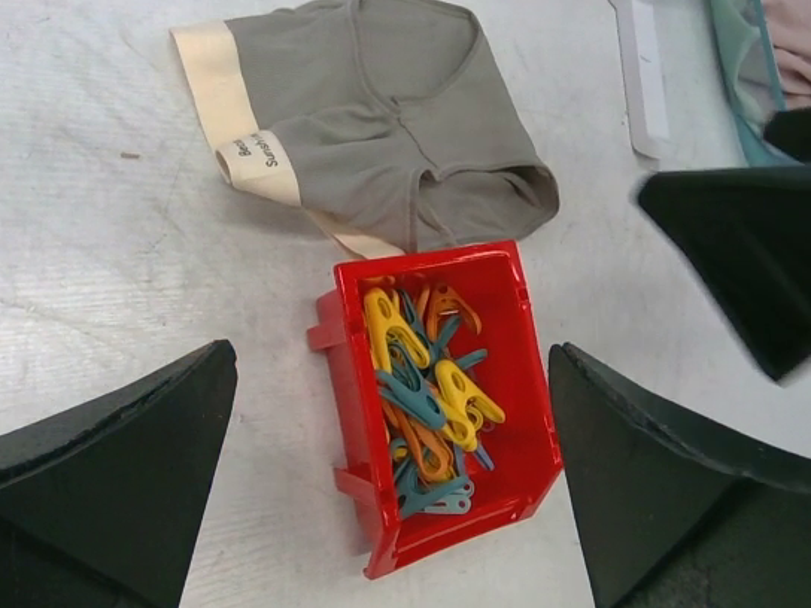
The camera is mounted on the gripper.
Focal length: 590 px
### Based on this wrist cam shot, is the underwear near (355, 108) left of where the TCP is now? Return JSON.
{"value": true}

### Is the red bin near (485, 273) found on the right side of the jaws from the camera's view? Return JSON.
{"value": true}

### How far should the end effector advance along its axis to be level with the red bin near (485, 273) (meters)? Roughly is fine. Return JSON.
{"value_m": 0.16}

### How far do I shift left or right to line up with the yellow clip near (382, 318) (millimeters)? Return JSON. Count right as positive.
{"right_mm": -16}

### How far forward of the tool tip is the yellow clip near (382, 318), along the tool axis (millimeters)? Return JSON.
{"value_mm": 127}

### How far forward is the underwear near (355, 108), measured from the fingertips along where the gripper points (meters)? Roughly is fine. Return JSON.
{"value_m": 0.27}

